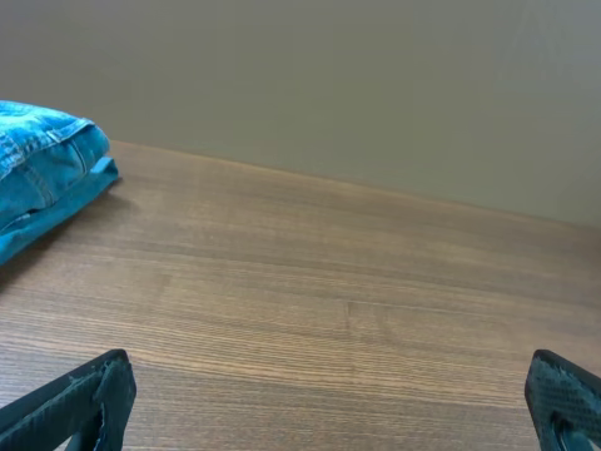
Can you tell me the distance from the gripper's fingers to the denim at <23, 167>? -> 14 in.
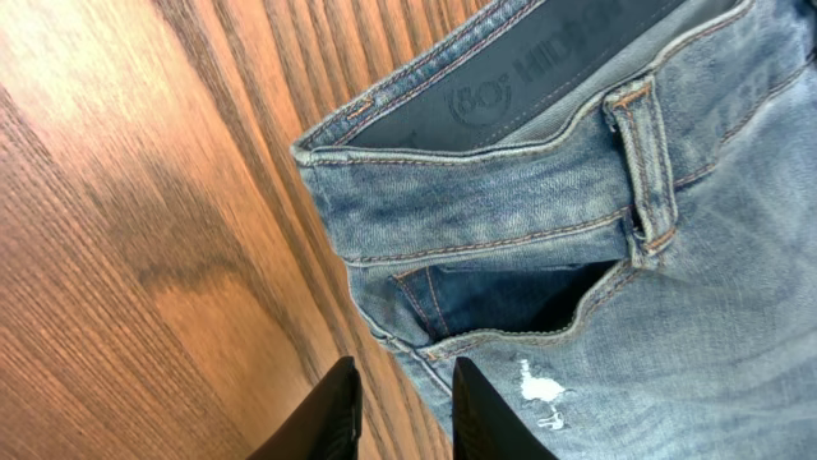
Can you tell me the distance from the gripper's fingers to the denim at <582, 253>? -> 4 in.
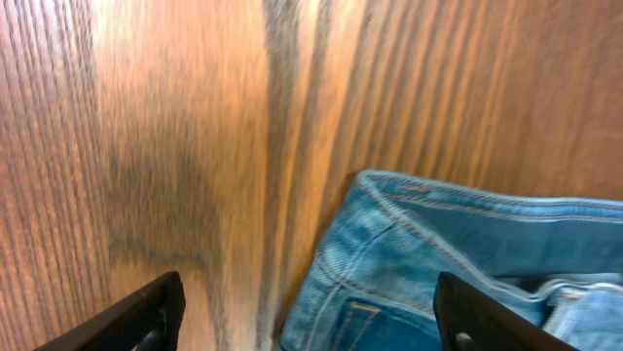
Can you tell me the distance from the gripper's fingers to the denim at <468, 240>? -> 3 in.
